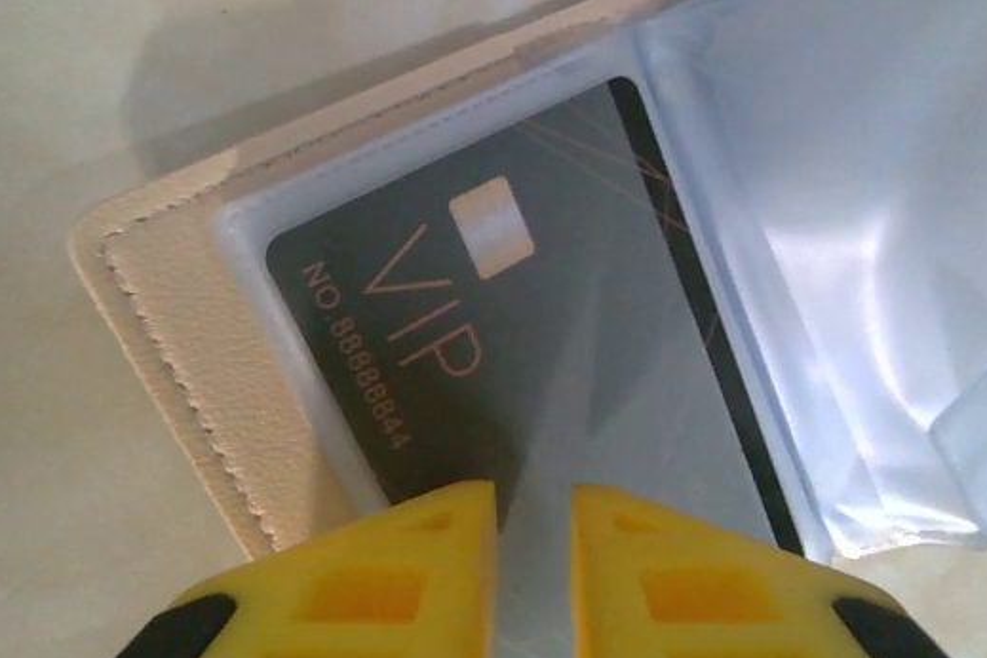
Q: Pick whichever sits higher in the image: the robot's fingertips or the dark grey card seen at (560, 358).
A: the dark grey card seen at (560, 358)
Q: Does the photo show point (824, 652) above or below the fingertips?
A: below
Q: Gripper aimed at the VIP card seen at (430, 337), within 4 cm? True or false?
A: true
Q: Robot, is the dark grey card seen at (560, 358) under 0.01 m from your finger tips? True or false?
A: false
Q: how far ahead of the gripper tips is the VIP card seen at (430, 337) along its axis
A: 11 mm
